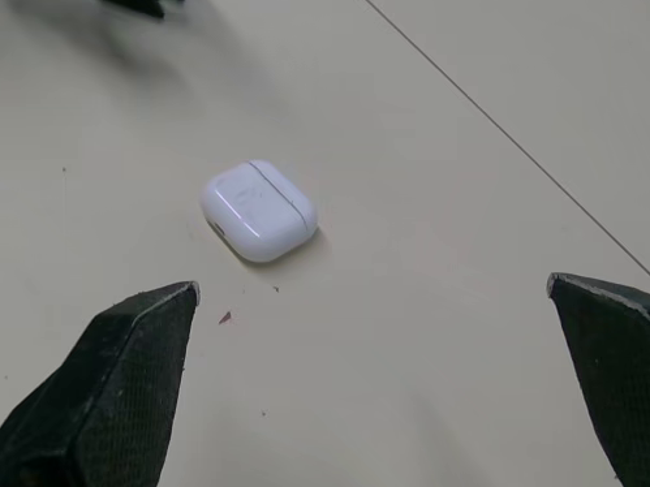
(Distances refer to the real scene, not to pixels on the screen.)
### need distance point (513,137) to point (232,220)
around 21.6 centimetres

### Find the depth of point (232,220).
around 22.8 centimetres

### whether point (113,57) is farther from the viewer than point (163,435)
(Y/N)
Y

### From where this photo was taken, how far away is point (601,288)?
around 8.4 centimetres

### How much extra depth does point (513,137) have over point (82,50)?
around 5.8 centimetres

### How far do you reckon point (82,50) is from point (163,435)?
around 27.1 centimetres

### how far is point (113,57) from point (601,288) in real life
around 28.8 centimetres

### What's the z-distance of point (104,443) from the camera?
around 6.3 centimetres

